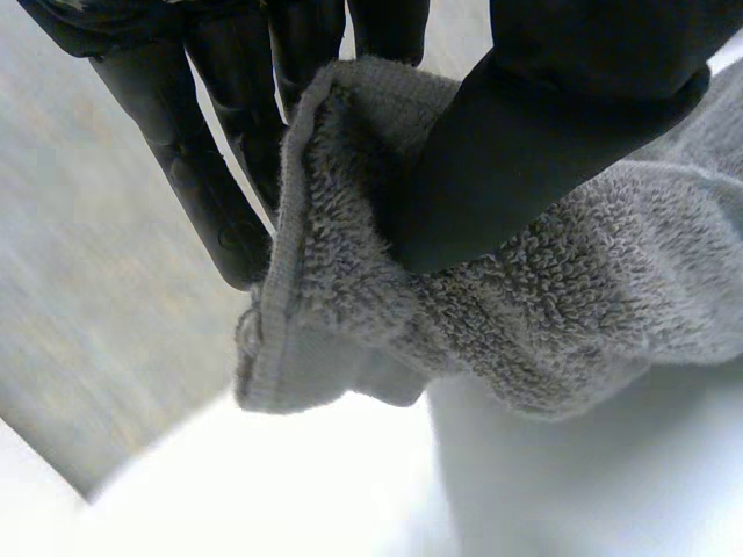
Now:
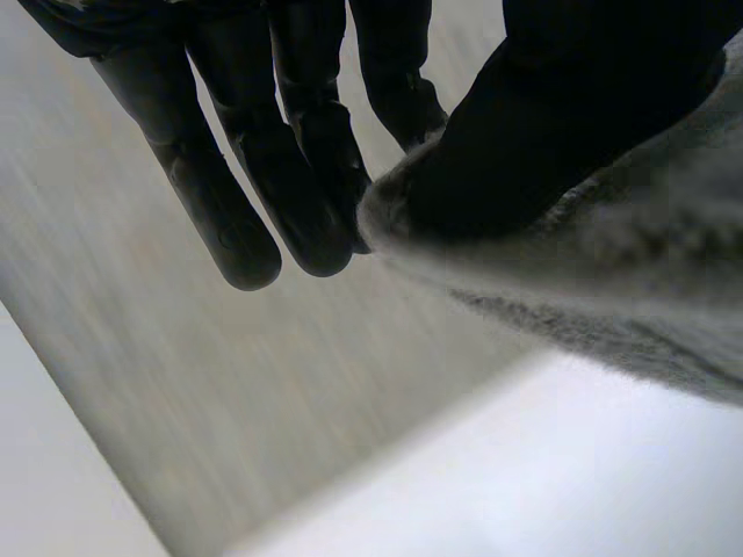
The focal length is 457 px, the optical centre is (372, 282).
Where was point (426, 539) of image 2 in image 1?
[317, 450]
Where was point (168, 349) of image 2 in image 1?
[50, 299]
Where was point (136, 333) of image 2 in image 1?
[10, 284]
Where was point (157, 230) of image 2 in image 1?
[20, 172]
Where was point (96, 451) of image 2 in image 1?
out of view
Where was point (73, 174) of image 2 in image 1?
out of view
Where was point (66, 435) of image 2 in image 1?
out of view
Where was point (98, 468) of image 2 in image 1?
out of view
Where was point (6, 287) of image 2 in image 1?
out of view
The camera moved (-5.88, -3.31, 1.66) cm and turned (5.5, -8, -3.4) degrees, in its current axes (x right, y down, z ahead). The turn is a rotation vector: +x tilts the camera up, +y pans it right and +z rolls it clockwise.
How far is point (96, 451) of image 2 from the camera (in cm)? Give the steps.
In image 1: out of view, so can't triangulate
Depth by eye ≈ 59.8 cm
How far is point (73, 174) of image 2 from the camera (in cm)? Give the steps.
In image 1: out of view, so can't triangulate
Depth by eye ≈ 60.4 cm
